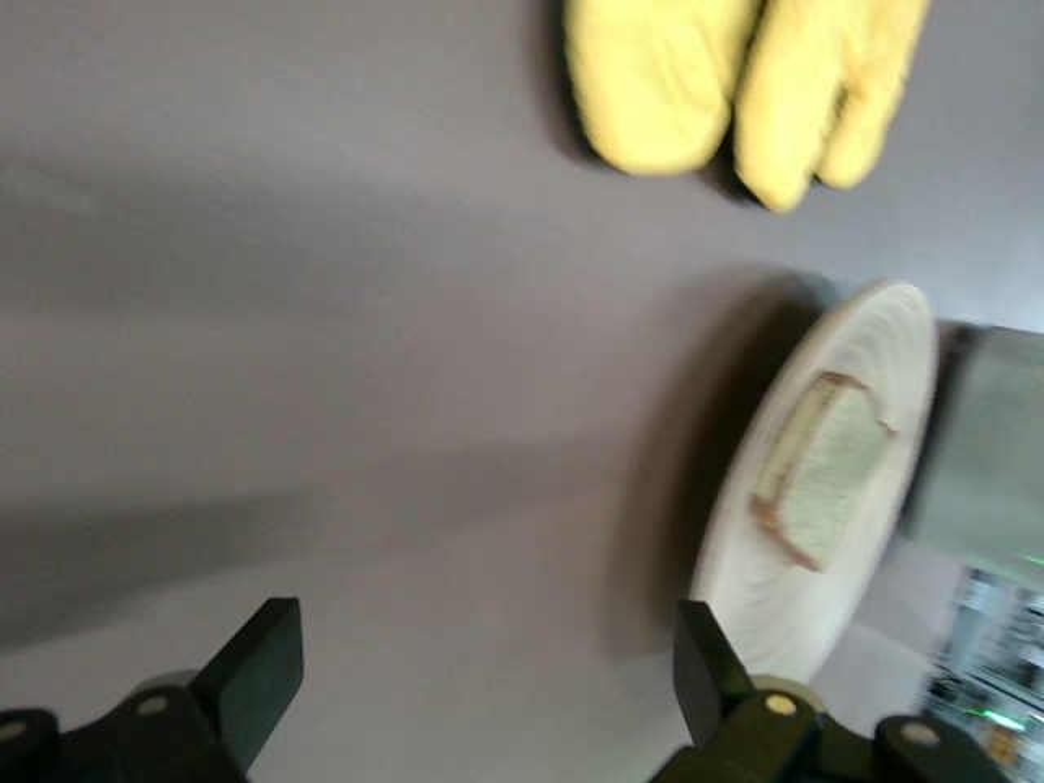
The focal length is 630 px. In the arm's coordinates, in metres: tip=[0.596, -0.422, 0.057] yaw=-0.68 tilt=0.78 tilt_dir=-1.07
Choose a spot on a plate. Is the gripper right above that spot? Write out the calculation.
Plate: at (744, 588)
Going straight down, the gripper lands at: (370, 543)
Error right in the image ≈ 0.208 m
Error up in the image ≈ -0.113 m
Image right, in the arm's axes = (cos(yaw), sin(yaw)) = (cos(-0.68), sin(-0.68)) = (0.778, -0.629)
Image up, in the arm's axes = (-sin(yaw), cos(yaw)) = (0.629, 0.778)
Move = error right × image right + error up × image up = 0.208 × (0.778, -0.629) + (-0.113) × (0.629, 0.778) = (0.091, -0.219) m
Target = tip + move = (0.596, -0.422) + (0.091, -0.219) = (0.687, -0.641) m
Distance to move = √(0.091² + (-0.219)²) = 0.237 m
Lined up (within 0.02 m)? 0.237 ≥ 0.02, so no
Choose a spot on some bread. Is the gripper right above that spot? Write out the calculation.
Bread: at (822, 472)
Going straight down, the gripper lands at: (370, 543)
Error right in the image ≈ 0.276 m
Error up in the image ≈ -0.061 m (as if seen from straight overhead; perspective puts the point's pixel above the landing spot)
Image right, in the arm's axes = (cos(yaw), sin(yaw)) = (cos(-0.68), sin(-0.68)) = (0.778, -0.629)
Image up, in the arm's axes = (-sin(yaw), cos(yaw)) = (0.629, 0.778)
Move = error right × image right + error up × image up = 0.276 × (0.778, -0.629) + (-0.061) × (0.629, 0.778) = (0.176, -0.221) m
Target = tip + move = (0.596, -0.422) + (0.176, -0.221) = (0.772, -0.643) m
Distance to move = √(0.176² + (-0.221)²) = 0.283 m
Lined up (within 0.02 m)? 0.283 ≥ 0.02, so no
